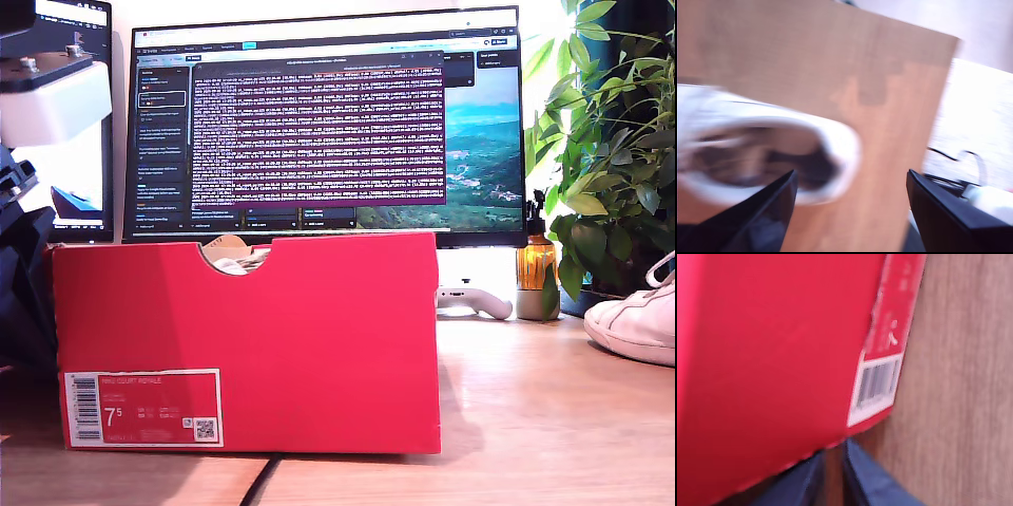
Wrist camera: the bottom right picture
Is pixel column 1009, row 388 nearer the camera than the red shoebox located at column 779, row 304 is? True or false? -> False
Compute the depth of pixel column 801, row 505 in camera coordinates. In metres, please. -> 0.09 m
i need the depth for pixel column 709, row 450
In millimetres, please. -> 80 mm
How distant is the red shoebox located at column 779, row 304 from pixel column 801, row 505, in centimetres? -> 4 cm
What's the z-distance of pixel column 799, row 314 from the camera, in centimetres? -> 9 cm
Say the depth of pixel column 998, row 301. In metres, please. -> 0.14 m
